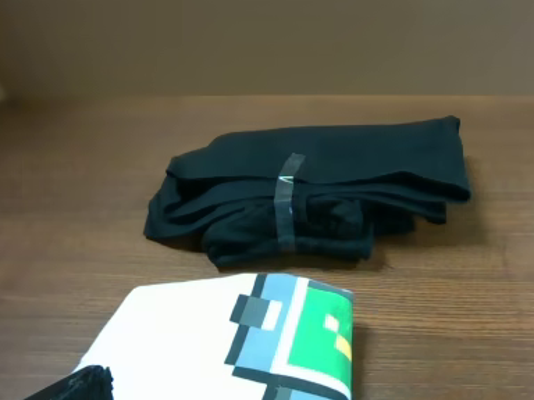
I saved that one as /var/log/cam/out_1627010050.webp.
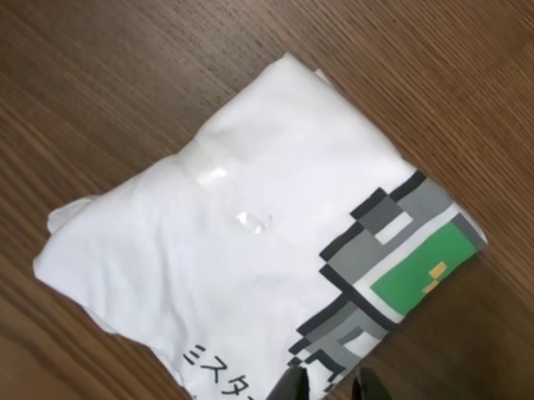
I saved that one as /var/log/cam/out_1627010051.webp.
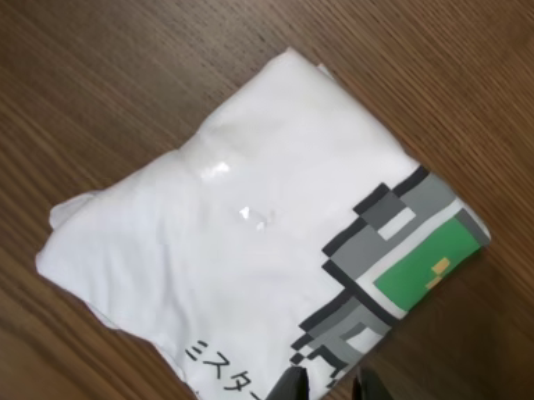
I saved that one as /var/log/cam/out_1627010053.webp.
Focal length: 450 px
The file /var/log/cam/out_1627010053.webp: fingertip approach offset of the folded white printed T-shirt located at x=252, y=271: 12.0 centimetres.
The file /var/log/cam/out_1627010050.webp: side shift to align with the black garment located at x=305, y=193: Left by 2.2 centimetres.
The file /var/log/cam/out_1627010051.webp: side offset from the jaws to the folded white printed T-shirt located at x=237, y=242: Left by 4.7 centimetres.
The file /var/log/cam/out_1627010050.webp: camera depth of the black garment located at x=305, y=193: 32.8 centimetres.
